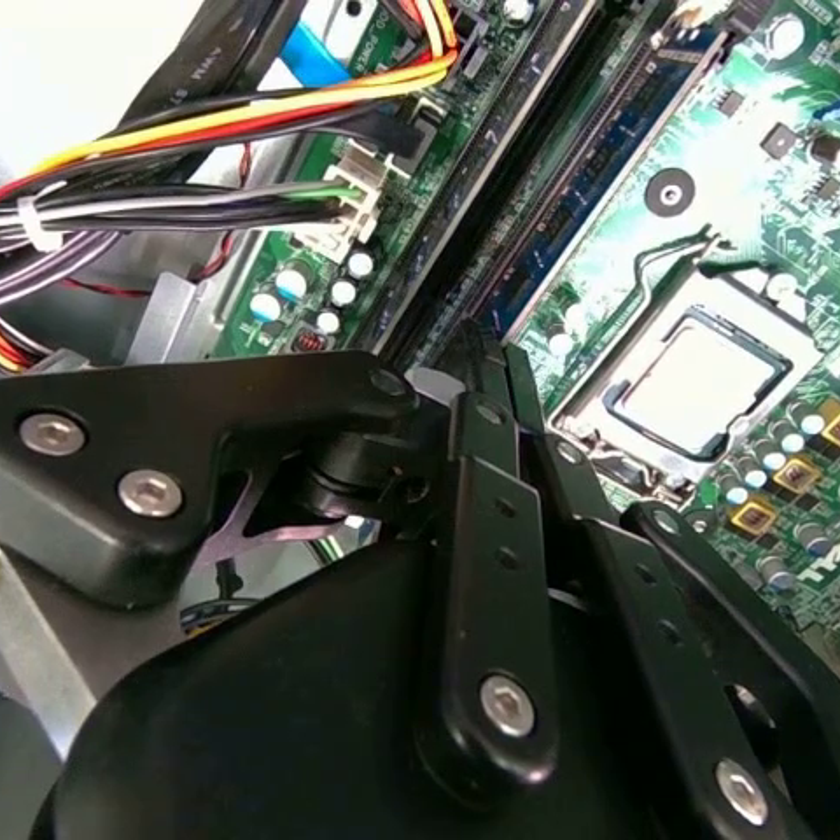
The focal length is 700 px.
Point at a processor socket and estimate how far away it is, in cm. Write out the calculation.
Pixel: (714, 354)
Endpoints: (620, 450), (762, 298)
Size in the image = √((762 - 620)² + (450 - 298)²) = 208 px
True size ≈ 5.5 cm
Distance = focal length · true size / size in the image = 700 · 5.5 / 208 = 18.5 cm
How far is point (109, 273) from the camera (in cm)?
19.9
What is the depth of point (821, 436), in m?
0.199
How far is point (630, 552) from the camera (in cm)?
10.0
